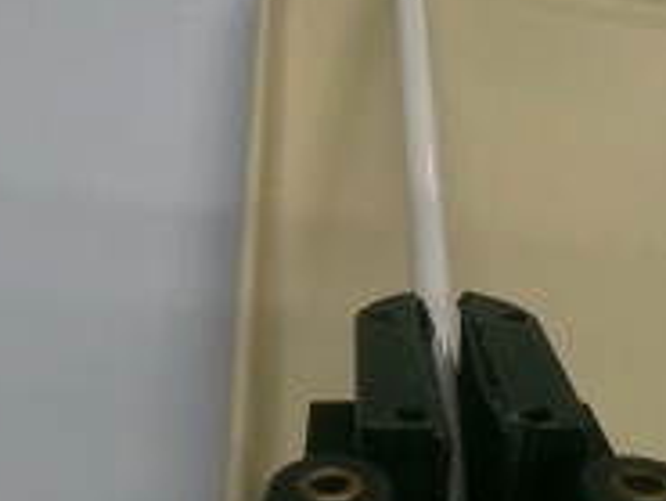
(1) Tell me the distance between the camera and the stick at pixel (426, 192). In m, please.
Solution: 0.143
(2) Which of the spot at pixel (88, 387) or the spot at pixel (462, 106) is the shorter distance from the camera?
Solution: spot at pixel (88, 387)
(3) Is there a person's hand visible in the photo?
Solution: No, there isn't.
(4) Where along the depth axis is the spot at pixel (59, 200), counting from the camera, in m?
Solution: 0.168
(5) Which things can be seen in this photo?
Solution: A white rod, two black gripper fingers, a beige tray-like surface with a raised edge, and a pale bluish-grey surface are in view.
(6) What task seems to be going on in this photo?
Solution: The gripper seems to be grasping or moving something long and thin.
